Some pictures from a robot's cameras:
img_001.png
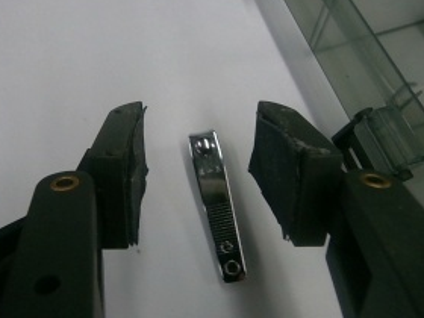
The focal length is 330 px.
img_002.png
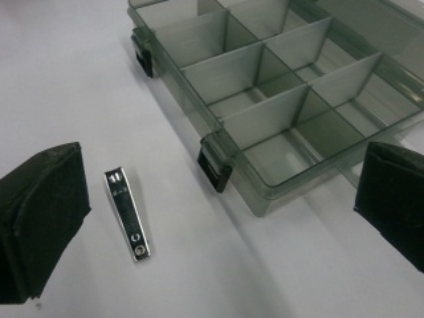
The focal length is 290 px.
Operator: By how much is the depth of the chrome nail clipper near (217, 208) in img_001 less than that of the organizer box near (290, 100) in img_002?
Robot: 53 mm
